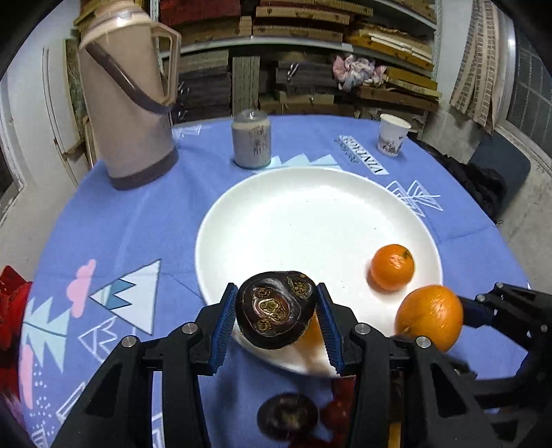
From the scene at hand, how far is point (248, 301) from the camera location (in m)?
0.105

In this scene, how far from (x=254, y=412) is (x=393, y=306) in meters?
0.160

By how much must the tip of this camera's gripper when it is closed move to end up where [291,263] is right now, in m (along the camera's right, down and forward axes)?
(0.015, -0.005, 0.087)

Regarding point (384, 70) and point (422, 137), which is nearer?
point (384, 70)

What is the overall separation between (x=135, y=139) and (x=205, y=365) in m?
0.361

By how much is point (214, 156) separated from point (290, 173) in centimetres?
18.0

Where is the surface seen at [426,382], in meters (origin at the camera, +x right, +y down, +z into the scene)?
(0.049, 0.048, 0.043)

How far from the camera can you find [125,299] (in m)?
0.183

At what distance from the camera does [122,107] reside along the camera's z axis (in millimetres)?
217

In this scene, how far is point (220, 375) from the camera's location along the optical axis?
0.471ft

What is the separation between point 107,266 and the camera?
20.7 centimetres

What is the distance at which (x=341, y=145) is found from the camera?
1.382 feet

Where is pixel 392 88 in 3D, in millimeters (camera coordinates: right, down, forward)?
(747, -945, 972)

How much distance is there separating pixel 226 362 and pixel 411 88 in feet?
5.351

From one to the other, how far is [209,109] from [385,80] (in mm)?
1133

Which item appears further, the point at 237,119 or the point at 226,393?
the point at 237,119

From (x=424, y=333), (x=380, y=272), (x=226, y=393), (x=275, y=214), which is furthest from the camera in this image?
(x=275, y=214)

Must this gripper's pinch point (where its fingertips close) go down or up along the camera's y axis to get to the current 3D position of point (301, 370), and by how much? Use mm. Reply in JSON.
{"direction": "down", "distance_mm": 56}

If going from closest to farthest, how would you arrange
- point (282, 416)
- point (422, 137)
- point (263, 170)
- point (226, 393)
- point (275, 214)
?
point (282, 416)
point (226, 393)
point (275, 214)
point (263, 170)
point (422, 137)

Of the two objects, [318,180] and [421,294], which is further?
[318,180]

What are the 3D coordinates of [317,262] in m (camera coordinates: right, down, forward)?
(0.043, 0.029, 0.219)

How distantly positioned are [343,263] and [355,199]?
10.6cm

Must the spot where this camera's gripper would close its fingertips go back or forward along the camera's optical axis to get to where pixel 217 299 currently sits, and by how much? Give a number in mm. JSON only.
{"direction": "forward", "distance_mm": 28}

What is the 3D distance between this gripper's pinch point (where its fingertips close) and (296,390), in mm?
92

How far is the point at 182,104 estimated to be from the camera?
103.3 centimetres

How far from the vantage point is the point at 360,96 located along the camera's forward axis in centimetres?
101.7

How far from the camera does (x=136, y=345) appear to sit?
6.1cm
